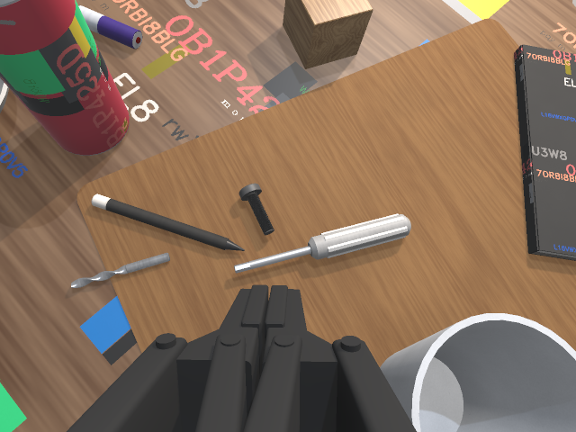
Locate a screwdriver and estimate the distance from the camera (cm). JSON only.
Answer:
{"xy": [342, 241], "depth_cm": 26.5}

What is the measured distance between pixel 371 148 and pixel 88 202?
0.670 ft

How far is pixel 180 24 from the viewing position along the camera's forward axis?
33.0 cm

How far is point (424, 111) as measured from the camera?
1.065 feet

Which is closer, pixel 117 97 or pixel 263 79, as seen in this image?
pixel 117 97

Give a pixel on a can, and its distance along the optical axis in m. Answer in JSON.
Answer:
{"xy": [60, 75], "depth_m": 0.208}

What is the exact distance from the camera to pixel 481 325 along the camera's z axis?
0.185 metres

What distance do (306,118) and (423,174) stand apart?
9.8 cm

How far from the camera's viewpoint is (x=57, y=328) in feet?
0.809

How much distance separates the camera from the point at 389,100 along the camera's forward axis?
32.5 cm

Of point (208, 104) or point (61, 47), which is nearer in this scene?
point (61, 47)

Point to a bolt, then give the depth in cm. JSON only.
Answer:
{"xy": [256, 206], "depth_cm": 27.2}

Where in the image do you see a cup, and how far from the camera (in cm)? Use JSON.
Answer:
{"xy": [487, 378], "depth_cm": 22.9}

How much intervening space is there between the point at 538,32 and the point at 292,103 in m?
0.241

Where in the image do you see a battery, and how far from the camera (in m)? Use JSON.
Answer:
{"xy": [112, 28], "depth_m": 0.306}

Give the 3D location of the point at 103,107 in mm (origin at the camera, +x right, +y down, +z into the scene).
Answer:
(-113, -66, 249)

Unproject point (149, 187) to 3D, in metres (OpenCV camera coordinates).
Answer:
(-0.095, -0.020, 0.281)

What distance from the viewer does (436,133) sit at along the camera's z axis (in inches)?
12.55

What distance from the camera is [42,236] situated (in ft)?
0.865

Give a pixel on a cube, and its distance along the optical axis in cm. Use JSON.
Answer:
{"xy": [326, 28], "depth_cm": 29.1}

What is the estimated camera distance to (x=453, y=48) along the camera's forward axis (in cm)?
34.9

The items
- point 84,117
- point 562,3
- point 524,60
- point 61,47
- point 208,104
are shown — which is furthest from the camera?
point 562,3

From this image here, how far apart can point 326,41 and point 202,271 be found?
7.53 inches
